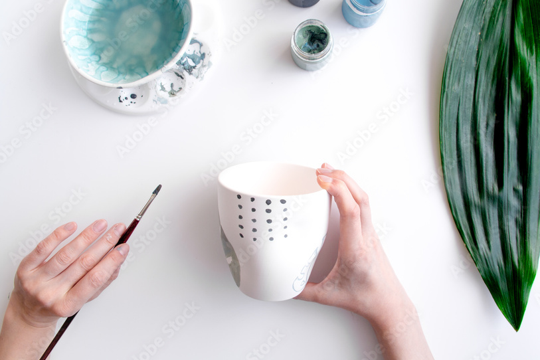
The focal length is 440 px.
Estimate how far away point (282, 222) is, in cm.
29.9
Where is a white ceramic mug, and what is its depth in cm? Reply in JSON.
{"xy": [271, 226], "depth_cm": 29.8}
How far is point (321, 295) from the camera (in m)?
0.369
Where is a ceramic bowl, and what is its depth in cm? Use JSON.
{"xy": [127, 22], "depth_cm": 37.0}
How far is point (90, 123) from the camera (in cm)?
39.3
